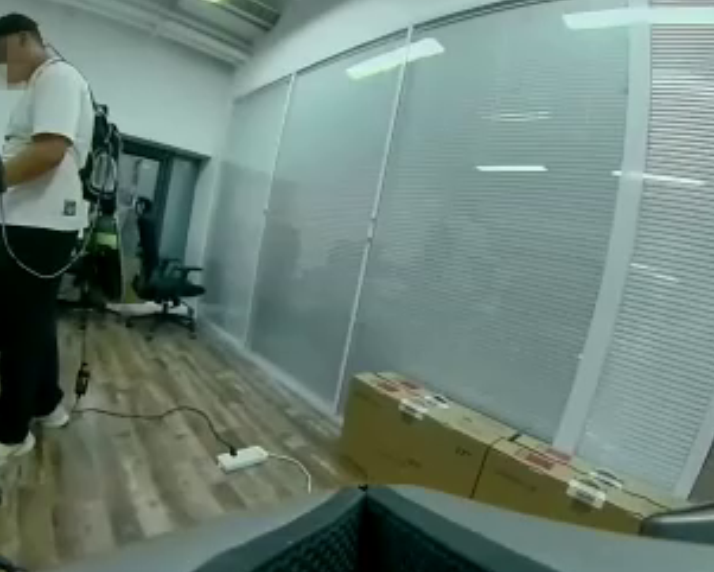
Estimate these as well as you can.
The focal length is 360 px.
Compute the depth of the point at [153, 435] in camera coordinates. A rough figure will do.
1.4 m

Camera-to-point at [575, 219] range? A rough figure will do.
1.2 m

Tell me how far into the scene the point at [304, 307] sits, measured from the camera. A rough figure will do.
2.3 m

Who's closer to the camera, the point at [141, 41] or the point at [295, 371]?
The point at [295, 371]

I'm wondering how far the point at [153, 435] is from the point at [307, 205]. A rough figure will do.
1.7 m

Give me the depth of the point at [302, 214]. A rough figure will do.
2.4 m

does the point at [307, 205] sit further than 5.6 m away from the lens
No

